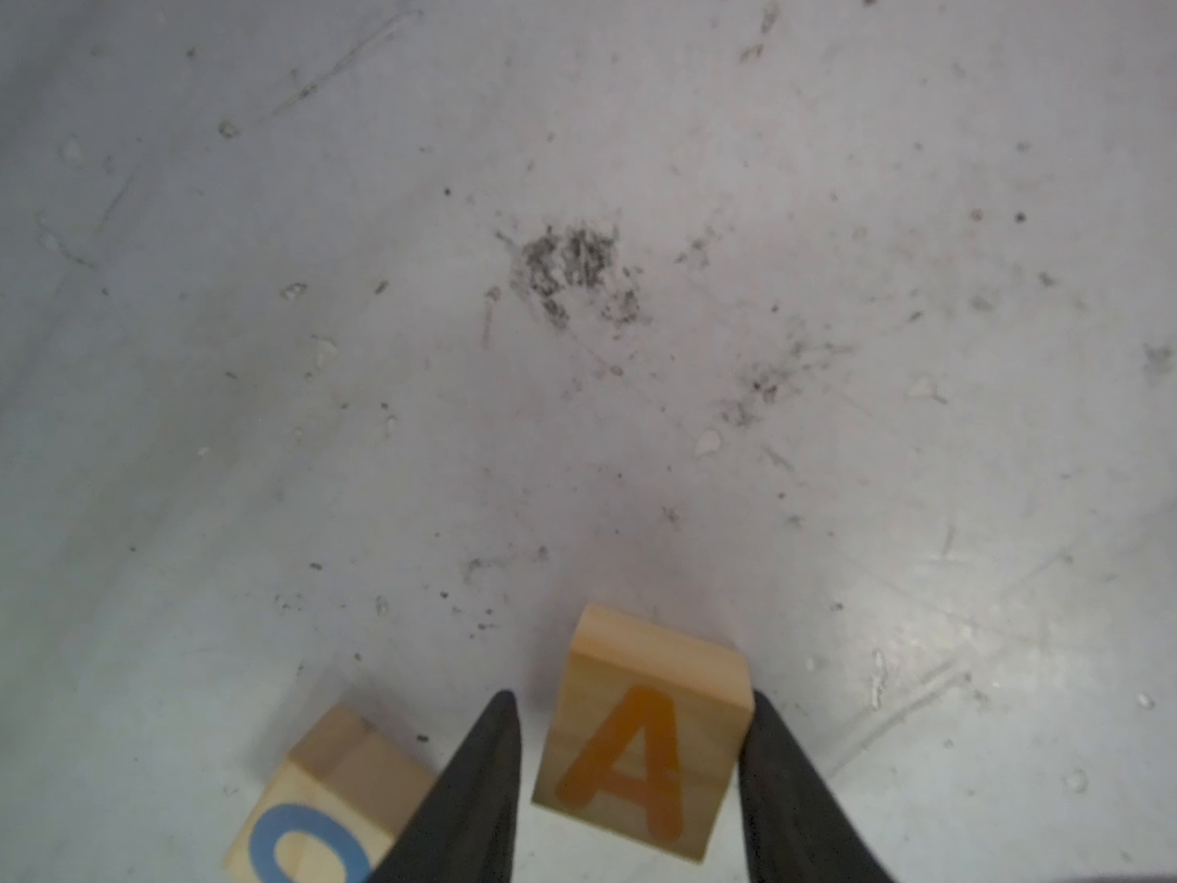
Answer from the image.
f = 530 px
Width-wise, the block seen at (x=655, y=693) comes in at 2.9cm.
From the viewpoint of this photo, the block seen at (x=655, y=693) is 8.3cm away.
